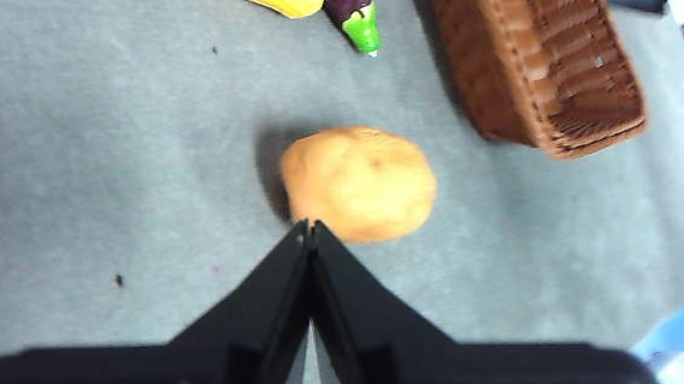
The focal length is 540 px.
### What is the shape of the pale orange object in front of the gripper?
A rounded, slightly irregular oval.

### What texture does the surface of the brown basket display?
The brown basket displays a woven, wicker-like texture.

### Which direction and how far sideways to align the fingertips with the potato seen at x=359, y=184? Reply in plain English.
2 centimetres right, more or less.

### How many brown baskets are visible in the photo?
One brown basket is visible.

